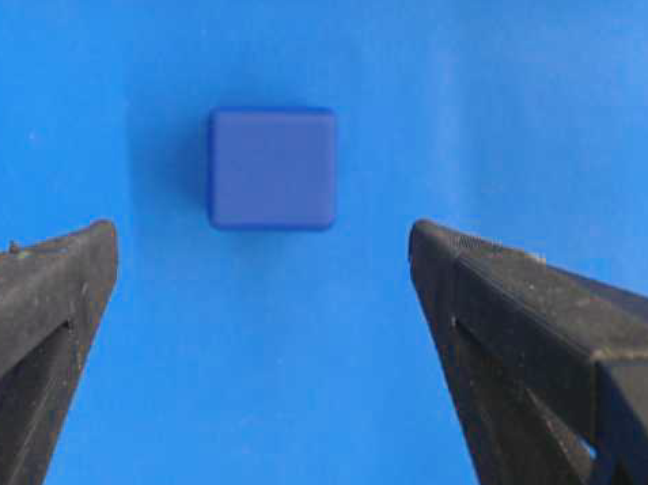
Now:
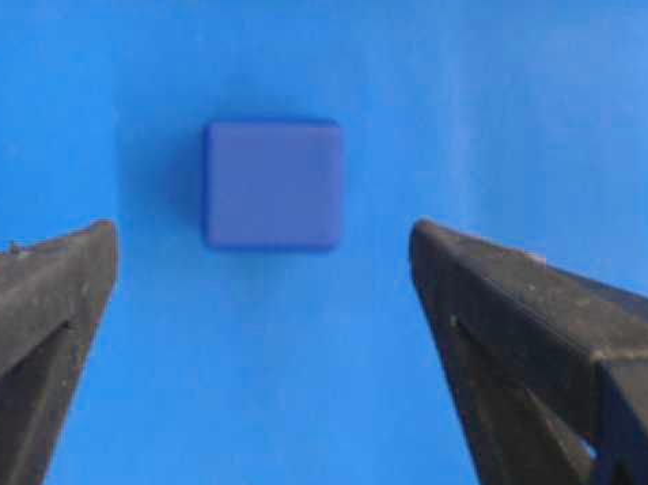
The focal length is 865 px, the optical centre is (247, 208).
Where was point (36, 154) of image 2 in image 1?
[47, 142]
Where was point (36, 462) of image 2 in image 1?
on the gripper
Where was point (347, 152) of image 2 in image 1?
[342, 141]
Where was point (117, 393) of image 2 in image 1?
[124, 368]
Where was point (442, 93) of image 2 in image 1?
[432, 84]
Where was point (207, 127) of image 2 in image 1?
[210, 116]
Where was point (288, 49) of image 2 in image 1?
[287, 43]
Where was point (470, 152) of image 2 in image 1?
[459, 141]
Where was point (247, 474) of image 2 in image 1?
[247, 445]
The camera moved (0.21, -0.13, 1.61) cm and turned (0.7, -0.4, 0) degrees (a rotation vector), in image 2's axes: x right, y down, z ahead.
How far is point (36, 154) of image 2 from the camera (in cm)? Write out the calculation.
Match in image 1: (47, 142)
Lens distortion: small
With the camera's turn undone = (47, 142) rotated by (-0.7, 0.4, 0) degrees = (54, 153)
Shift in x = 54 - 36 = 18 px
Pixels from centre = 54 - 247 = -193 px
Depth = (focal length · move right - pixels from centre · move ahead) / shift = (865 · 0.21 - (-193) · 1.61) / 18 = (181.65 - (-310.73)) / 18 = 492.38 / 18 = 27.4 cm
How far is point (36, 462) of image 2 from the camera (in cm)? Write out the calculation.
Match in image 1: it moves with the camera, so can't triangulate
Depth by eye ≈ 12.9 cm
